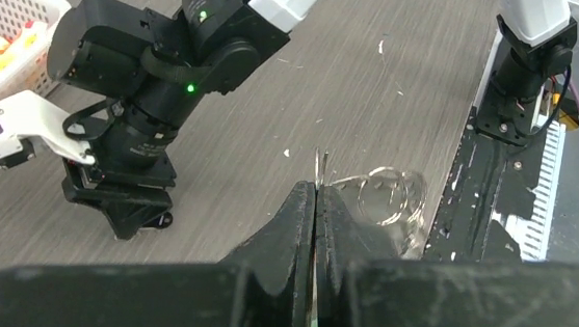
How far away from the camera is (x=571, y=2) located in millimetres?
724

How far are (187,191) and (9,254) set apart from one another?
185 mm

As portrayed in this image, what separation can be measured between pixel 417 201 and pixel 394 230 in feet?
0.159

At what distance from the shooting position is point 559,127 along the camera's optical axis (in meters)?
0.587

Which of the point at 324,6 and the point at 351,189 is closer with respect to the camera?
the point at 351,189

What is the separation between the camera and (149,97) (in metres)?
0.371

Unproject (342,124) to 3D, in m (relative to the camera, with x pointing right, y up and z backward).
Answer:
(0.070, 0.052, -0.580)

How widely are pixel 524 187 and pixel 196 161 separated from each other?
401 millimetres

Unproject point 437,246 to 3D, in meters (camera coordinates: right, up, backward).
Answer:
(0.166, -0.093, -0.498)

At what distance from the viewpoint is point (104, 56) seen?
325mm

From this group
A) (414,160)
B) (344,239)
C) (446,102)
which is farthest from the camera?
(446,102)

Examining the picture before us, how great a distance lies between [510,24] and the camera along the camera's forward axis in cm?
48.1

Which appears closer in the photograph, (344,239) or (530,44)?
(344,239)

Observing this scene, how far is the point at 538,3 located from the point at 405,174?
9.36 inches

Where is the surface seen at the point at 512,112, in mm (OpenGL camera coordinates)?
(302, 68, -583)

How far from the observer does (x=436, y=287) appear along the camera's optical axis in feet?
0.110

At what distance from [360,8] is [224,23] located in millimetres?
428

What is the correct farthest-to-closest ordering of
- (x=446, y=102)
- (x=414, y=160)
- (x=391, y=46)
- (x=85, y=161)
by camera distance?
(x=391, y=46) → (x=446, y=102) → (x=414, y=160) → (x=85, y=161)

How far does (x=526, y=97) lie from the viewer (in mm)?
584

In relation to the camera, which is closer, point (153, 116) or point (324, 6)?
point (153, 116)

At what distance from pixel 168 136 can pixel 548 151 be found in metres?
0.474

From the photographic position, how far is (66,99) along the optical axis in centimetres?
58.7

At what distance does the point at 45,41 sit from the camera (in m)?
0.504
